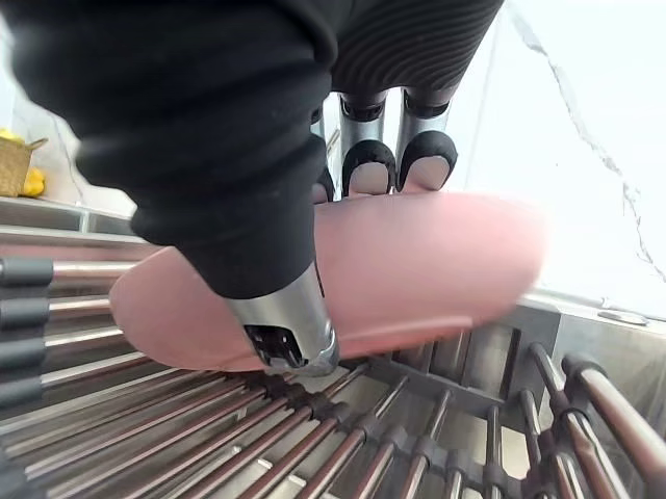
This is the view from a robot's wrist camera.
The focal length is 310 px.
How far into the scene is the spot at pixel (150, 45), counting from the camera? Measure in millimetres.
Approximately 36mm.
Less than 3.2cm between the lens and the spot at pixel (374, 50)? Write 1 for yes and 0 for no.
0
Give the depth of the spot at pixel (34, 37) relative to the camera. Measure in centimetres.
Approximately 3.6cm.
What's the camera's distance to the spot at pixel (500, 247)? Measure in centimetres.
Approximately 10.6cm.
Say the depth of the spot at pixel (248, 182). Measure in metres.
Approximately 0.049m.
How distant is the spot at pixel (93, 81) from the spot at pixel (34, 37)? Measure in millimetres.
Approximately 7mm.
